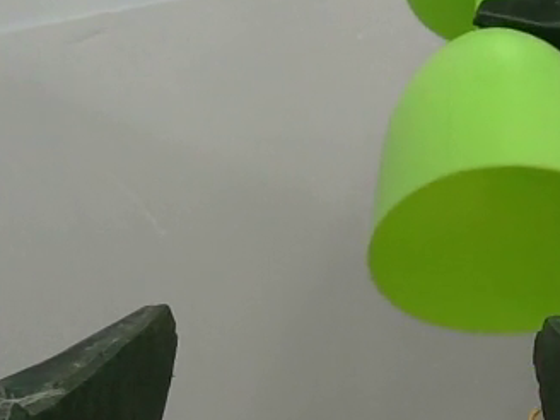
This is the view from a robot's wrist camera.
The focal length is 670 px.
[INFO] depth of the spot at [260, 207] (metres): 0.558
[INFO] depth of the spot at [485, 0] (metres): 0.268
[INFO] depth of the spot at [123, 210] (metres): 0.531
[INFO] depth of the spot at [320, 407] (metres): 0.581
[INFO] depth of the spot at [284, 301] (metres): 0.567
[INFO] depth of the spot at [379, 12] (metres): 0.577
